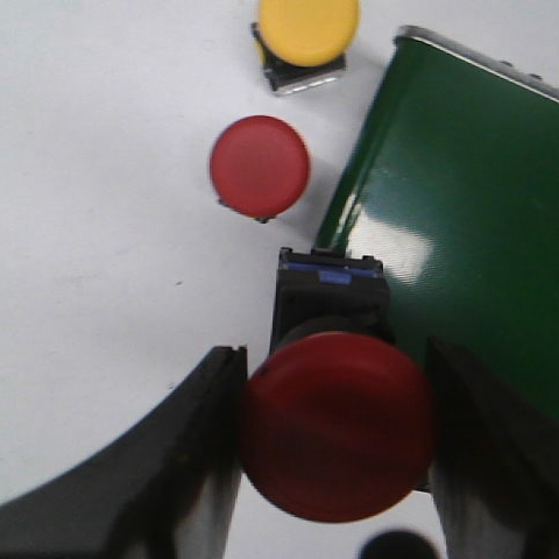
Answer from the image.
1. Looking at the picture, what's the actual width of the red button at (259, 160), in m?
0.037
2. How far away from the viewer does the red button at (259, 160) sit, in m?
0.214
